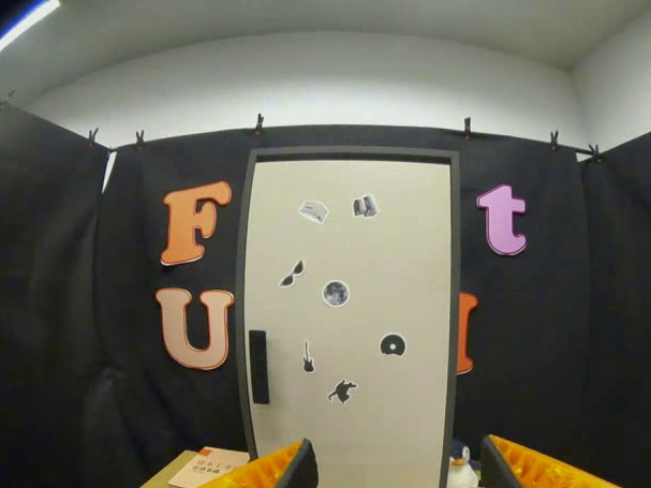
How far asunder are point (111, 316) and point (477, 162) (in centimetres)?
153.6

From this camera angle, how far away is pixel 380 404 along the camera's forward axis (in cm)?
52.4

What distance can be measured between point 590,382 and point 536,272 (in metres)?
0.552

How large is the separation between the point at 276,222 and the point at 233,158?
0.808 meters

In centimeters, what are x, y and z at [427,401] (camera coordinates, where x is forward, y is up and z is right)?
(51.7, -30.3, 16.5)

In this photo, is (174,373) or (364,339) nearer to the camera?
(364,339)

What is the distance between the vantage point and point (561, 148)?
1.200 m

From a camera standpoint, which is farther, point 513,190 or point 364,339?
point 513,190

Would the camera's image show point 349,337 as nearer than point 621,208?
Yes

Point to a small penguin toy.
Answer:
(461, 475)

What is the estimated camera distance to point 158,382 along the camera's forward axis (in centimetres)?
112.3

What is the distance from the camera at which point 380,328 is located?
54.9 centimetres

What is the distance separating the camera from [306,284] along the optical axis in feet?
1.884

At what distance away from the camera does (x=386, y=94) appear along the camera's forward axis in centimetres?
163.2

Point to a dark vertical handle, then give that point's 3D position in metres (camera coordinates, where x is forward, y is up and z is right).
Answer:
(257,367), at (0.536, -0.224, -0.118)

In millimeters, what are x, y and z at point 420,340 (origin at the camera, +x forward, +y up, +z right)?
(539, -181, 155)

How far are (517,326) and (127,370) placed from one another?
145.8cm

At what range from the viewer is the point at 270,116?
1608 millimetres

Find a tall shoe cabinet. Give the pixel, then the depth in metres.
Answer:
(349, 327), 0.554 metres

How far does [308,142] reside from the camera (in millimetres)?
1270
